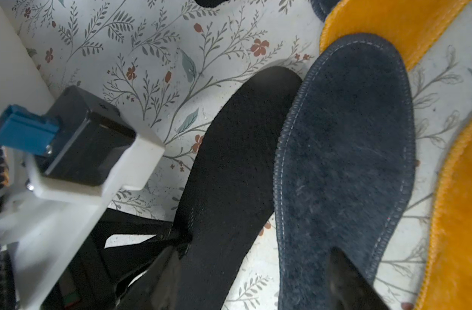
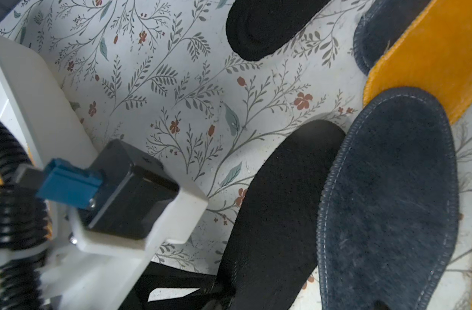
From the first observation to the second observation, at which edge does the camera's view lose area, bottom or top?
bottom
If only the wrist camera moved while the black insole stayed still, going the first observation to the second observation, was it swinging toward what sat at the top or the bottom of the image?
the top
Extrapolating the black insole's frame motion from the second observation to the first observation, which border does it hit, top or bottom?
top
